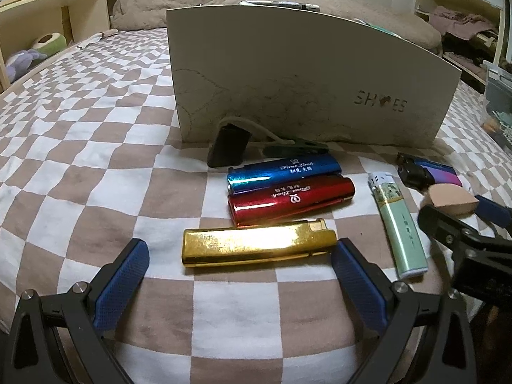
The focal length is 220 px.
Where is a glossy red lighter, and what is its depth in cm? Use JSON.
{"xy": [298, 197], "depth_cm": 12.2}
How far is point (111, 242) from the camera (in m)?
0.10
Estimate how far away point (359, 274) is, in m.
0.07
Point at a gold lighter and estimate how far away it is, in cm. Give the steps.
Location: (292, 240)
Edge pixels: (257, 225), (260, 262)
Apparent span = sqrt((260 - 257)^2 + (262 - 225)^2) = 37 px
Physical span: about 1.8 cm
Depth = focal length * physical span / apparent span = 220 * 1.8 / 37 = 10.7 cm
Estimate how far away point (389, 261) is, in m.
0.10
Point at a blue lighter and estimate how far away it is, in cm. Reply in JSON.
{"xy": [257, 176], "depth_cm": 13.5}
